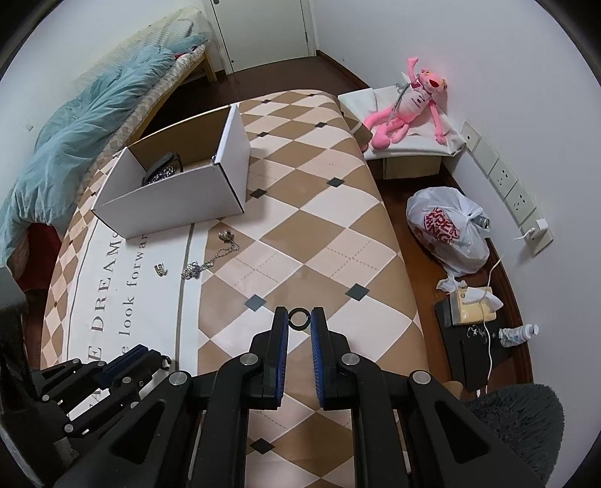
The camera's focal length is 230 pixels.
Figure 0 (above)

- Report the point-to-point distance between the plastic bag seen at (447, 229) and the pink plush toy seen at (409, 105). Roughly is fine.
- About 18 in apart.
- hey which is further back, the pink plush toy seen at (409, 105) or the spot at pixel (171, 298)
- the pink plush toy seen at (409, 105)
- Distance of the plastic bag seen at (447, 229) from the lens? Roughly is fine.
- It's 19 in away.
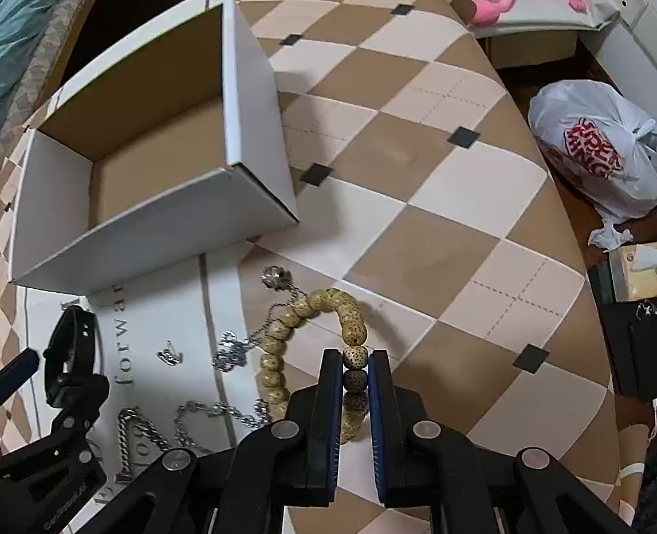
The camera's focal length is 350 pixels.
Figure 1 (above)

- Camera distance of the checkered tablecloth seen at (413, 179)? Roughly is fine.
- Approximately 7 in.
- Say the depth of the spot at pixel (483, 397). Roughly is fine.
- About 6 in from the camera.
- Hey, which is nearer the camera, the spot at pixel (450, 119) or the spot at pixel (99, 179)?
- Looks like the spot at pixel (450, 119).
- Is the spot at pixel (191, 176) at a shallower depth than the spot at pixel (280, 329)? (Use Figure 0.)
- no
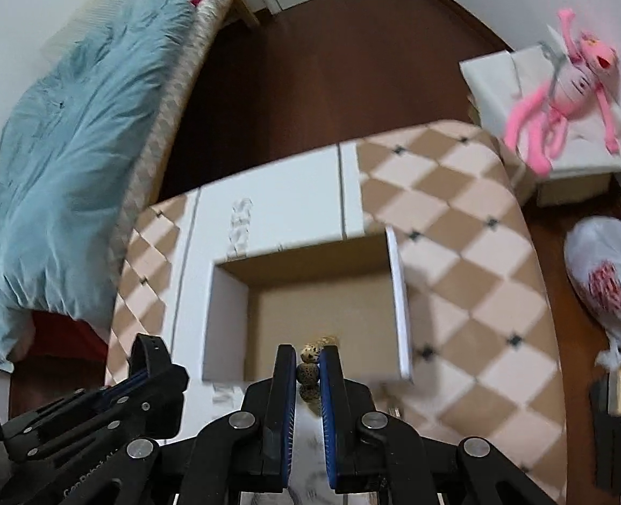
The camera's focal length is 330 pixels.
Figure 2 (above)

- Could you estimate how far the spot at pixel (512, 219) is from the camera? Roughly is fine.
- The depth is 12 in.
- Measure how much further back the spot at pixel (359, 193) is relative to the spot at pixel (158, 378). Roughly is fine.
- That's about 8 in.
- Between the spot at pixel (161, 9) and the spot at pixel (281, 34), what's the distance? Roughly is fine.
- That's roughly 33 in.
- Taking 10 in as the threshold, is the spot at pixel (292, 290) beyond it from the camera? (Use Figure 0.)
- no
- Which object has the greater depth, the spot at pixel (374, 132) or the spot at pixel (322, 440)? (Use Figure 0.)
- It would be the spot at pixel (374, 132).
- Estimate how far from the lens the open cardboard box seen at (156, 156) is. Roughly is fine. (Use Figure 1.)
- Depth: 9 in.
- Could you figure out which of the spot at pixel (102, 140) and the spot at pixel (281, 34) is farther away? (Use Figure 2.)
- That would be the spot at pixel (281, 34).
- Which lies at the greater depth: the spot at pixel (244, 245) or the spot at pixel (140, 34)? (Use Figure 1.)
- The spot at pixel (140, 34), by depth.
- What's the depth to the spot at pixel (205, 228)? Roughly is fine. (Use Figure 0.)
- The camera is 9 in from the spot at pixel (205, 228).
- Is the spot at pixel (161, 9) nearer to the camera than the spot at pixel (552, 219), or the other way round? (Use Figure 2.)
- Closer: the spot at pixel (552, 219)
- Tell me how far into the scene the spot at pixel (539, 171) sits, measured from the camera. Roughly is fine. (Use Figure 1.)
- I'd say 6 in.
